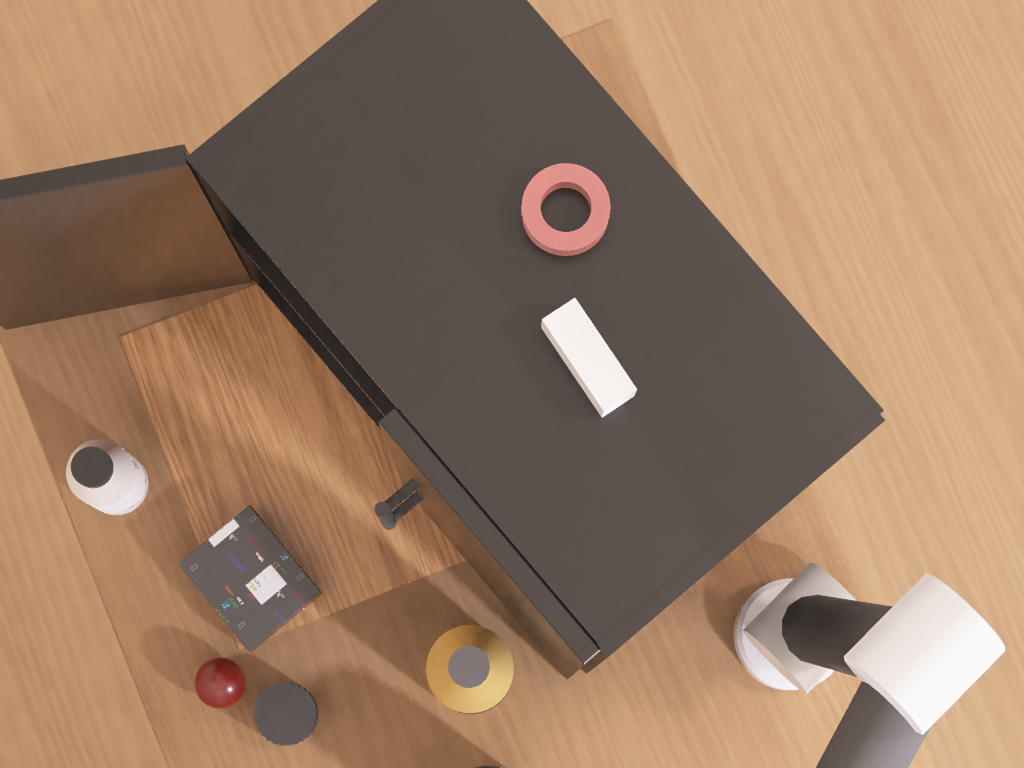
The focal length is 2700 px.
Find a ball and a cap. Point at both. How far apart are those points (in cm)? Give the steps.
Ball: pixel (220, 683), depth ≈ 207.1 cm
Cap: pixel (286, 714), depth ≈ 208.1 cm
Gap in the image plane ≈ 5.6 cm
Depth gap = 208.1 − 207.1 = 1.0 cm
Total distance = √(gap in the image plane² + depth gap²) = √(5.6² + 1.0²) = 5.7 cm
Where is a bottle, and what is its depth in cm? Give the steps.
Position in the image: (470, 669)
Opposite edges: (470, 625), (470, 713)
Size in the image = 713 − 625 = 88 px
Actual size ≈ 6.4 cm
Depth = focal length × actual size ÷ size in the image = 2700 × 6.4 ÷ 88 = 196.4 cm
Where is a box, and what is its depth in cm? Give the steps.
Position in the image: (250, 578)
Opposite edges: (214, 535), (286, 623)
Size in the image = √((286 − 214)² + (623 − 535)²) = 114 px
Actual size ≈ 8.8 cm
Depth = focal length × actual size ÷ size in the image = 2700 × 8.8 ÷ 114 = 208.4 cm
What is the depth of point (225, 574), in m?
2.089
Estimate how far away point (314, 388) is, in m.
2.140
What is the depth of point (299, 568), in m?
2.090
